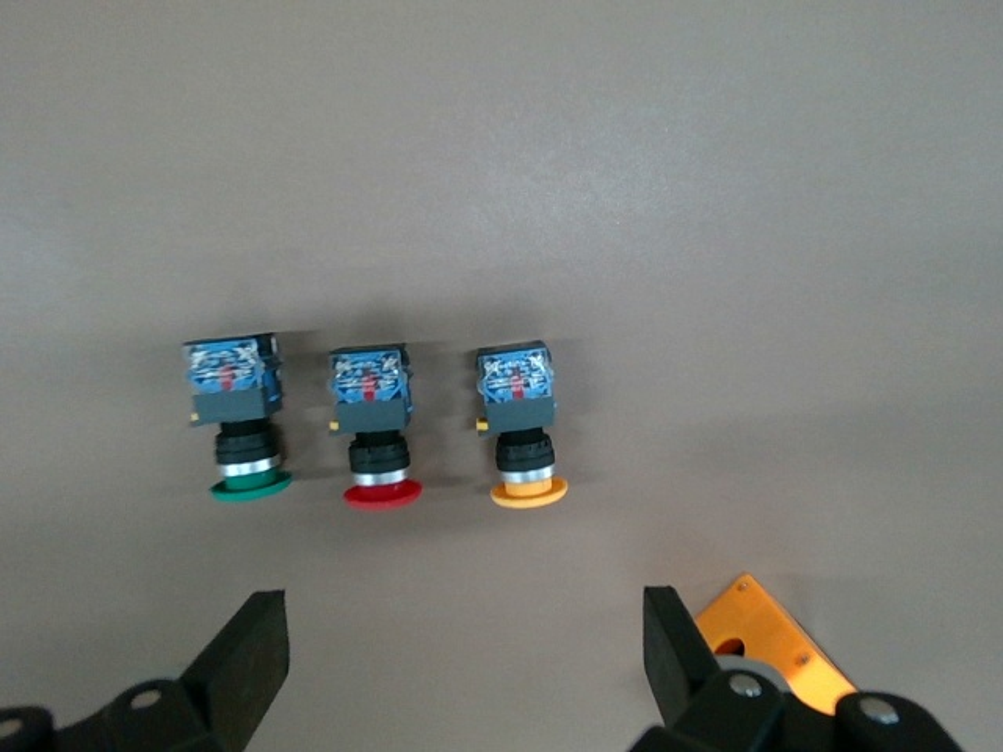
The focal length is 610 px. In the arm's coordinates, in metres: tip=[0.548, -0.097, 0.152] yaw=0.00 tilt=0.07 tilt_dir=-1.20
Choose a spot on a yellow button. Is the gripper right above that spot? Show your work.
Yellow button: pixel (524, 428)
Where the gripper would land: (474, 438)
Gap right in the picture ~ 0.025 m
Gap up in the picture ~ 0.012 m
Picture right, in the arm's axes = (cos(yaw), sin(yaw)) = (cos(0.00), sin(0.00)) = (1.000, 0.000)
Picture up, in the arm's axes = (-sin(yaw), cos(yaw)) = (0.000, 1.000)
Move = gap right * picture right + gap up * picture up = 0.025 * (1.000, 0.000) + 0.012 * (0.000, 1.000) = (0.025, 0.012) m
New position = tip + move = (0.548, -0.097) + (0.025, 0.012) = (0.573, -0.085) m
Length of the move = sqrt(0.025**2 + 0.012**2) = 0.028 m
Lined up (within 0.02 m)? 0.028 >= 0.02, so no
